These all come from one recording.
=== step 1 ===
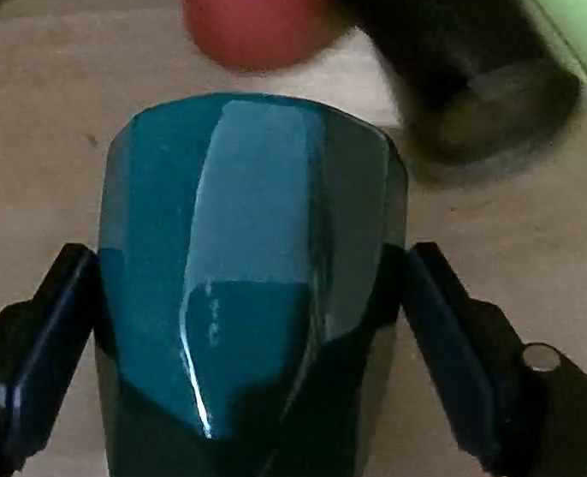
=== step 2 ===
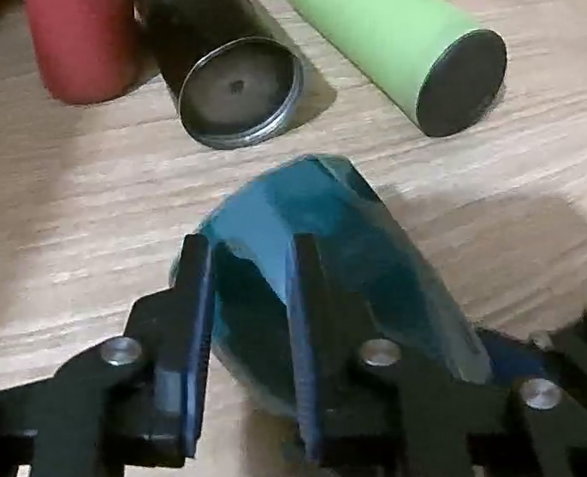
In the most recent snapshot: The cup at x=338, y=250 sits 13.2 cm from the camera.
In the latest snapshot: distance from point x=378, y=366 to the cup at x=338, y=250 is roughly 5.3 cm
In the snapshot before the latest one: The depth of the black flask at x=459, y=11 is 15.0 cm.
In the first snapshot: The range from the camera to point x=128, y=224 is 9.7 cm.
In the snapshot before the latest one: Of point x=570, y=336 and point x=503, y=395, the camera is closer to point x=503, y=395.
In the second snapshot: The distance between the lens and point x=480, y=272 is 22.3 cm.
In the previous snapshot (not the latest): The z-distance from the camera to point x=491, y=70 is 13.9 cm.
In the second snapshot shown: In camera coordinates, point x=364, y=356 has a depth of 8.4 cm.
